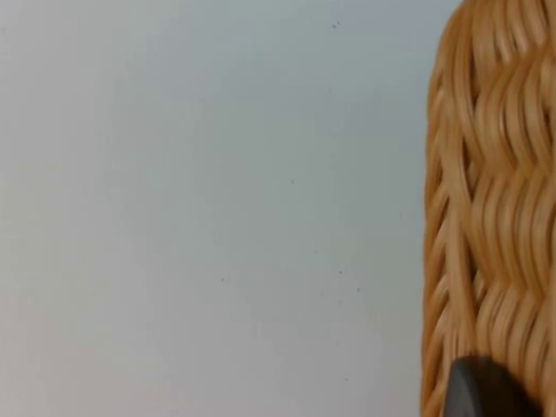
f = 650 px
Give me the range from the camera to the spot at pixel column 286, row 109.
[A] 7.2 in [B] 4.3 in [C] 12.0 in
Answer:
C
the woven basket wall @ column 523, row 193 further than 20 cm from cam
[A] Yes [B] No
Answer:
B
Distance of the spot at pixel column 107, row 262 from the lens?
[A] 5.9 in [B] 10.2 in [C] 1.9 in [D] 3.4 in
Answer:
B
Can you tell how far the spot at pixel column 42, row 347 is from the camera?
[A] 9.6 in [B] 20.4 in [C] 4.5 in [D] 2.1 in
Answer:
A
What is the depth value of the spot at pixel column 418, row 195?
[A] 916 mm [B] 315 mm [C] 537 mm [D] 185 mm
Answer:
B
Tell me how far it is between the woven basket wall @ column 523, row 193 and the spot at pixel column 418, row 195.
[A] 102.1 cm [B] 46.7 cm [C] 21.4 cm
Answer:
C
